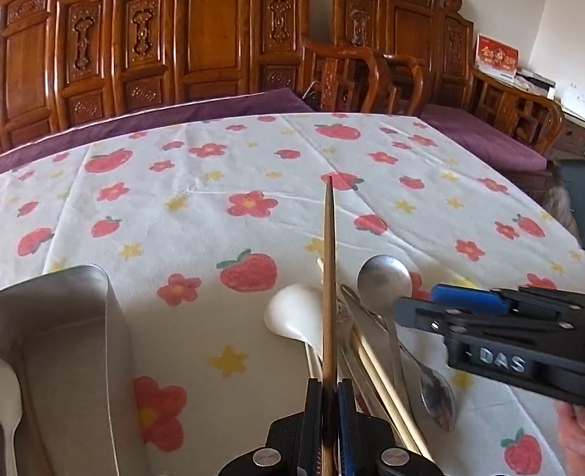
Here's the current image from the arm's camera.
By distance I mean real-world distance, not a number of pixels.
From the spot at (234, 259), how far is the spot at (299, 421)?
about 219mm
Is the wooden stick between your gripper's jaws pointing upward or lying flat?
Pointing upward
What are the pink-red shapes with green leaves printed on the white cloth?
Strawberries
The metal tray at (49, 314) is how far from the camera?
about 215mm
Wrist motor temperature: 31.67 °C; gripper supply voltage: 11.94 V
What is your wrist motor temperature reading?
31.67 °C
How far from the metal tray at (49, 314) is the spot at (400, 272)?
about 275mm
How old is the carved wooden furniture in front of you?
I can't tell its age from the photo
